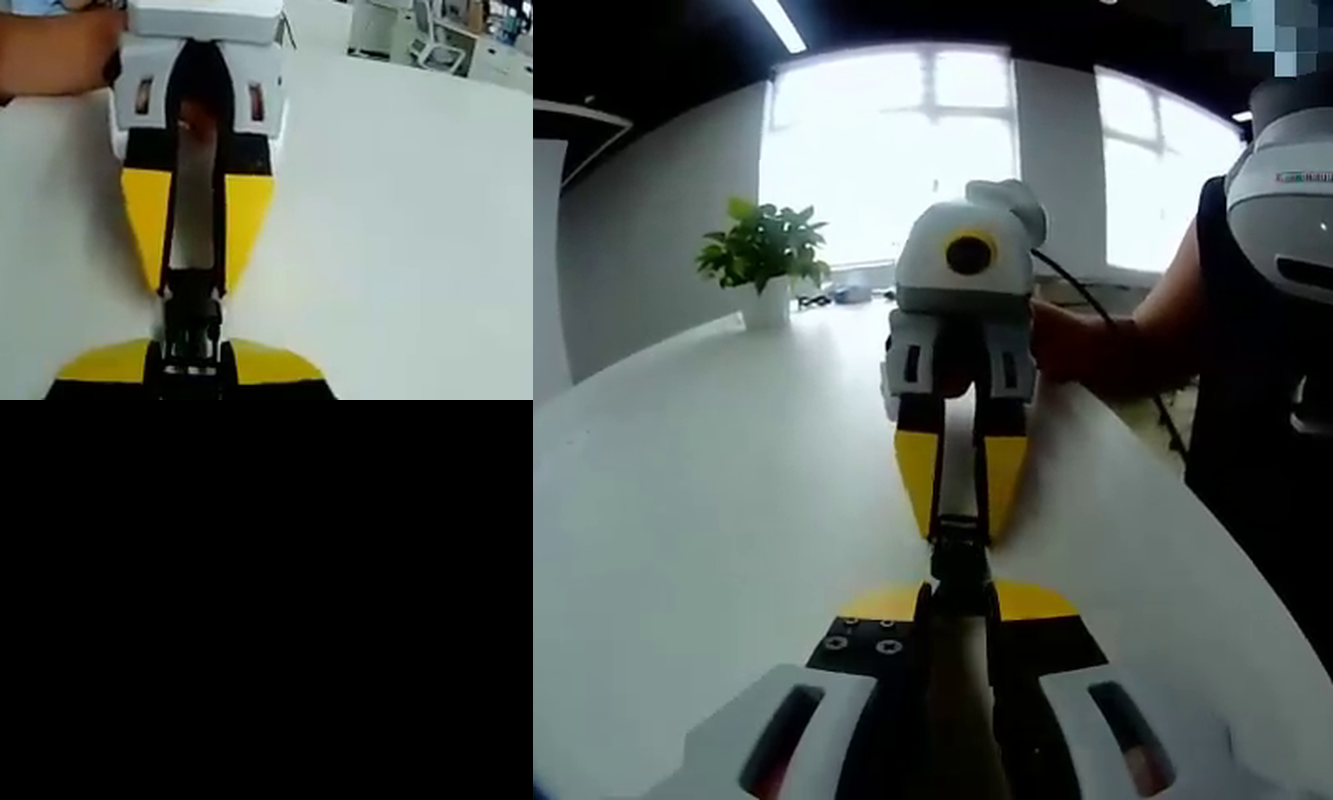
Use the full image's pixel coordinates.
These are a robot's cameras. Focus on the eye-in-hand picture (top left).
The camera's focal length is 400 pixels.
- Estimate the true distance between the buckle near (190,340) and the point at (528,146). Use millimetres.
- approximately 484 mm
- Measure how far the point at (192,206) and the point at (185,242) are from each other. Use millimetres.
- approximately 31 mm
- I'd like the distance from the camera to the point at (192,206). Use millimetres.
- approximately 215 mm
- How far does the buckle near (190,340) lie from the point of view of this shot? Use millimetres.
- approximately 124 mm
- Identify the one closer to the camera: the point at (528,146) or the point at (471,376).
- the point at (471,376)
- Say the depth of the point at (185,242). Use millimetres.
- approximately 189 mm
- What depth does the camera see the point at (332,293) at? Use millimetres.
- approximately 177 mm
- Please report the distance between the lens and the point at (385,70). Use millimetres.
- approximately 601 mm
